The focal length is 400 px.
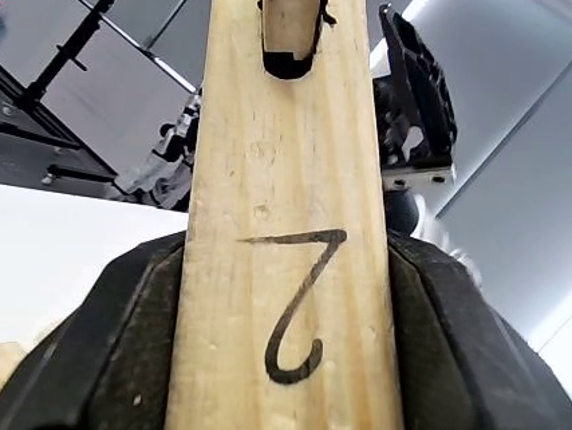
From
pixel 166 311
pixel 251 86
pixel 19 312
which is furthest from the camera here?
pixel 19 312

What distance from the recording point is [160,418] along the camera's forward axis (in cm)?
6.6

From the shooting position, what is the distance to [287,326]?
73 millimetres

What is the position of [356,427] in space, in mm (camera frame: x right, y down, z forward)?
(11, 34, 66)

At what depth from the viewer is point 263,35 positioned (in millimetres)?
90

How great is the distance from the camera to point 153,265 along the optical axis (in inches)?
2.65

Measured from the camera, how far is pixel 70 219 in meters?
0.611

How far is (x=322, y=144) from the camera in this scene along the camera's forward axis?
8.4 centimetres

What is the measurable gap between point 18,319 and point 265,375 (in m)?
0.408

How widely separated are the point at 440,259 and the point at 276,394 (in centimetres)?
3.6

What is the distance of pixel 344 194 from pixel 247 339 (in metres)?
0.032

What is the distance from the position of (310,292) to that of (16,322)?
40.9 cm

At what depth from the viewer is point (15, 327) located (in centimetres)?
38.0

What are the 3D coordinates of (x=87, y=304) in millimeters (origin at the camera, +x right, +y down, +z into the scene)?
(-30, 13, 62)

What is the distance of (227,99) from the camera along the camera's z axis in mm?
88

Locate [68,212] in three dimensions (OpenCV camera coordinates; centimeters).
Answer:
(-32.7, -0.4, 62.4)

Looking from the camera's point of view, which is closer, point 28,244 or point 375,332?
point 375,332

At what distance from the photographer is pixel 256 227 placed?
0.260 feet

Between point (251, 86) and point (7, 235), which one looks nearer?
point (251, 86)

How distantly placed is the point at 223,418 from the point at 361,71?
0.073 metres

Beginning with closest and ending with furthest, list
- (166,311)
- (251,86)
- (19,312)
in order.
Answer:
(166,311), (251,86), (19,312)

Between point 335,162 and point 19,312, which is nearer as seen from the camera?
point 335,162

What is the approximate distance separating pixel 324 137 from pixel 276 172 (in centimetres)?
1.2
